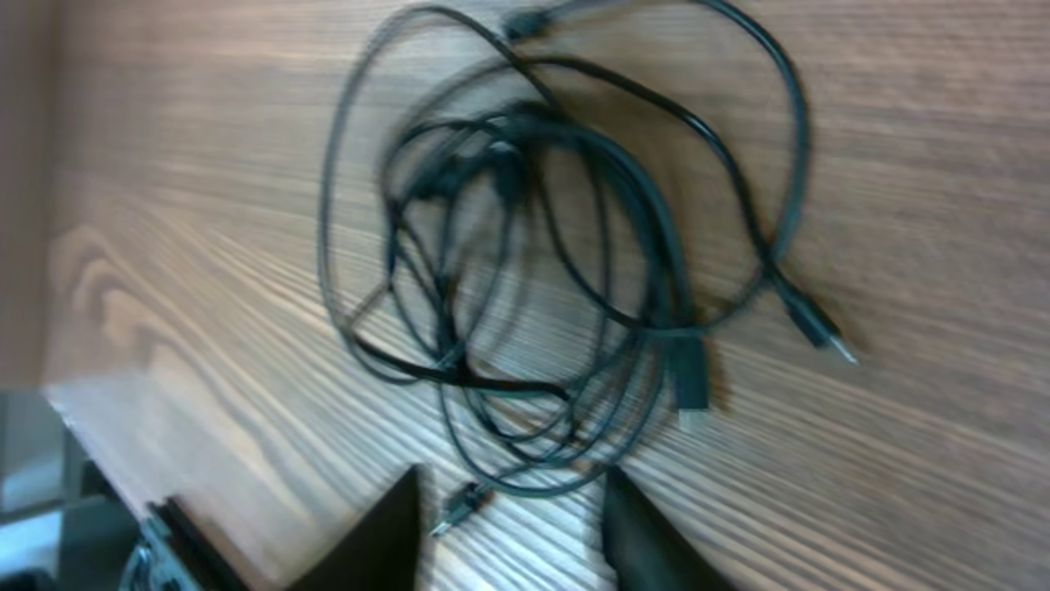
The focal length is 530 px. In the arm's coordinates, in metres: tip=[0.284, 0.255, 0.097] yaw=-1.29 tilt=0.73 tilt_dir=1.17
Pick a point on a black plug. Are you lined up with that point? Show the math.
Black plug: at (465, 501)
Where the gripper would land if it went straight down: (693, 399)
Offset right in the picture ≈ -0.103 m
Offset up in the picture ≈ -0.058 m
Picture right, in the arm's axes = (cos(yaw), sin(yaw)) = (cos(-1.29), sin(-1.29)) = (0.277, -0.961)
Picture up, in the arm's axes = (-sin(yaw), cos(yaw)) = (0.961, 0.277)
Move = offset right × picture right + offset up × picture up = -0.103 × (0.277, -0.961) + (-0.058) × (0.961, 0.277) = (-0.084, 0.083) m
Goal = tip + move = (0.284, 0.255) + (-0.084, 0.083) = (0.200, 0.338) m
Distance to move = √((-0.084)² + 0.083²) = 0.118 m
Lined up (within 0.02 m)? 0.118 ≥ 0.02, so no
